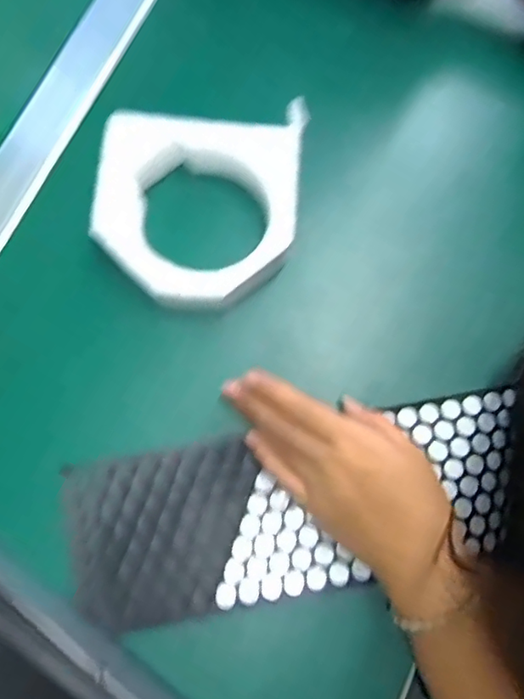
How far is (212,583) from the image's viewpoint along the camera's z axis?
0.328 metres

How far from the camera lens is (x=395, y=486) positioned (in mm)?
297

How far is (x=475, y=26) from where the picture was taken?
16.74 inches

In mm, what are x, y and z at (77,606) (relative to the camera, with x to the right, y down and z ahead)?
(-104, 145, 315)

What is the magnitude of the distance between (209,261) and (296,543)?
0.203m

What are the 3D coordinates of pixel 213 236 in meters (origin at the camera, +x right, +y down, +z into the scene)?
(-0.035, -0.081, 0.399)

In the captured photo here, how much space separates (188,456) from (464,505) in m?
0.171

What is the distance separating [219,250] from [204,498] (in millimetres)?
175

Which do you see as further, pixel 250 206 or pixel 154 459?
pixel 250 206

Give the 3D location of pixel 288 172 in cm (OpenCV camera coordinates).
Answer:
(1.7, -11.2, 35.5)

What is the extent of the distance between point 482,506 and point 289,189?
0.756 ft

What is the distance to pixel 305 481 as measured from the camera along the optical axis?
1.044ft

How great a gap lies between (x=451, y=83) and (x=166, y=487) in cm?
38.2

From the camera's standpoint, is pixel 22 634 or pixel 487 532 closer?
pixel 22 634

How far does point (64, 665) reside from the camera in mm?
277

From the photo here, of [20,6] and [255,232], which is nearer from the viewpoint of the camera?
[255,232]

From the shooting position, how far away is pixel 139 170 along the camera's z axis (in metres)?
0.368

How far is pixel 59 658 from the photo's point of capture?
10.99 inches

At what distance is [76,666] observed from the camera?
0.280 metres

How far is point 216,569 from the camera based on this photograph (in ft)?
1.083

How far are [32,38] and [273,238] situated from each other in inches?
50.30

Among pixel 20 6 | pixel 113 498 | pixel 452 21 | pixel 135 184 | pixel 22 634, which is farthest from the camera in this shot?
pixel 20 6

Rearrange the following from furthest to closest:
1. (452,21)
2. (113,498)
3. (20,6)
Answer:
(20,6), (452,21), (113,498)
